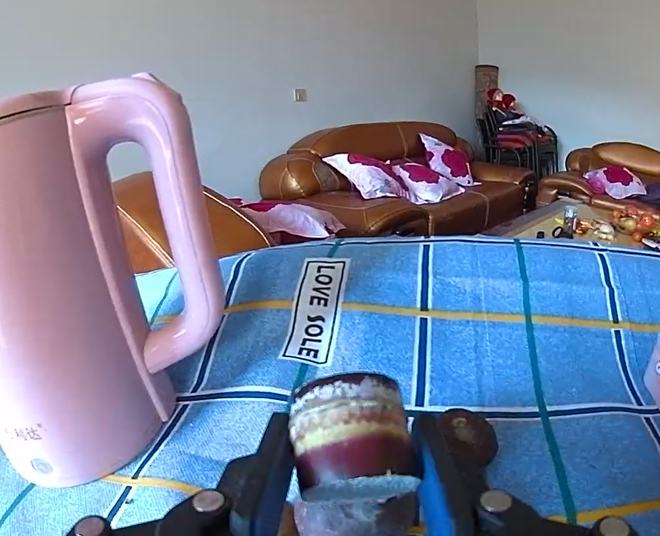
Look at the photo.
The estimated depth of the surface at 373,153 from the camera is 265.7 cm.
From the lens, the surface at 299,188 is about 228.9 cm away.
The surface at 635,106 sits 289.7 cm from the camera.
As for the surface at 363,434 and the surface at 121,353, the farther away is the surface at 121,353.
